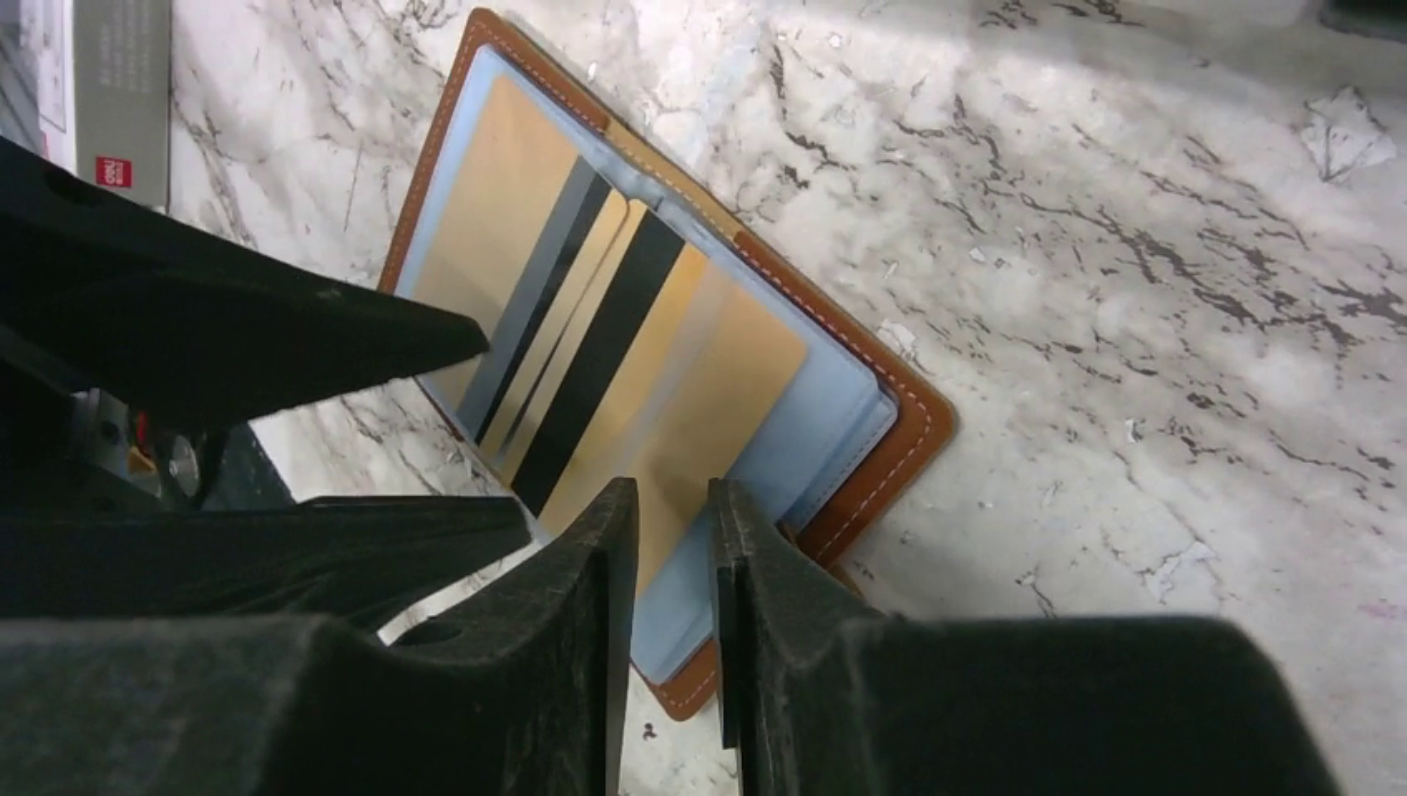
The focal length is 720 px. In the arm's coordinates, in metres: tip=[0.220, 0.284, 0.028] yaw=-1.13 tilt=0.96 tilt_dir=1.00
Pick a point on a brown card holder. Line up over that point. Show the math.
Brown card holder: at (925, 423)
Spot straight below the gripper: (703, 483)
Gap right in the picture ~ 0.047 m
Gap up in the picture ~ 0.017 m
Picture right, in the arm's axes = (cos(yaw), sin(yaw)) = (cos(-1.13), sin(-1.13)) = (0.427, -0.904)
Picture up, in the arm's axes = (-sin(yaw), cos(yaw)) = (0.904, 0.427)
Move = gap right * picture right + gap up * picture up = 0.047 * (0.427, -0.904) + 0.017 * (0.904, 0.427) = (0.035, -0.035) m
Target = tip + move = (0.220, 0.284) + (0.035, -0.035) = (0.255, 0.249) m
Distance to move = sqrt(0.035**2 + (-0.035)**2) = 0.049 m
Lined up already (within 0.02 m)? 0.049 >= 0.02, so no
